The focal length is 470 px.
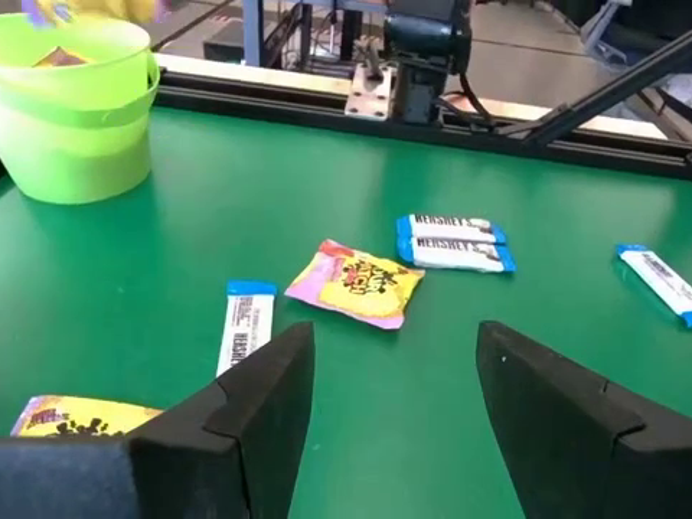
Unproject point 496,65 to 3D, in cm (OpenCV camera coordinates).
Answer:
(104.9, -134.9, 321.5)

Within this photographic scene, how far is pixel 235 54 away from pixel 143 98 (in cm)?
164.5

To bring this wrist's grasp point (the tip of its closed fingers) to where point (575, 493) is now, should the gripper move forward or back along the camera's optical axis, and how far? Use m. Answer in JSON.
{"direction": "back", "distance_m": 0.042}

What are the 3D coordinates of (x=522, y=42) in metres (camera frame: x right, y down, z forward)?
(1.383, -1.698, 3.607)

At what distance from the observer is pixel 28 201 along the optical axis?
392 millimetres

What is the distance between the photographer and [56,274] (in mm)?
329

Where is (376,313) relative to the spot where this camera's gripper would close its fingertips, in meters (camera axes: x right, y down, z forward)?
(0.008, 0.016, 0.205)

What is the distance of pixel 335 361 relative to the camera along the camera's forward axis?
29.0cm

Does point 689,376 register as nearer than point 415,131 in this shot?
Yes

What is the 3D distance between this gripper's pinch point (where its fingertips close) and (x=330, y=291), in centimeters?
21.8

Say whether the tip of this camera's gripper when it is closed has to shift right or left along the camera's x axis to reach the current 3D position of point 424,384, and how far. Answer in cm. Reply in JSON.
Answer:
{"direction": "right", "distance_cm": 3.4}

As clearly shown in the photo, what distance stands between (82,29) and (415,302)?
372mm

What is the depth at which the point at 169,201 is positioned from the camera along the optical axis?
41.0 centimetres

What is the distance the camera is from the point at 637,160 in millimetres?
526

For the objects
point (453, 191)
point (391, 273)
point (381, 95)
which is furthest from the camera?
point (381, 95)

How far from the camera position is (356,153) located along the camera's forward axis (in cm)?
50.8

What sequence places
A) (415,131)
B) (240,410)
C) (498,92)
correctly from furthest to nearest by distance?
(498,92), (415,131), (240,410)

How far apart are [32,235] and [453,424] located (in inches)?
13.13

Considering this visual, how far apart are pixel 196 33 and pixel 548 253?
11.852ft

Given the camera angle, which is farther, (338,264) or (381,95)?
(381,95)

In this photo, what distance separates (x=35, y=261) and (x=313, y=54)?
8.275 ft

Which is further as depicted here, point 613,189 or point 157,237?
point 613,189

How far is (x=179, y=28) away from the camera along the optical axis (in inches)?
136.04

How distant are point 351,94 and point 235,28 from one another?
5.780 ft

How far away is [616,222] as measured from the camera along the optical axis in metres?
0.444

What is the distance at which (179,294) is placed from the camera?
0.324 meters

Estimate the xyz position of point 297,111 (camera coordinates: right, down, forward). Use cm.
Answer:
(-5.5, -17.1, 54.2)
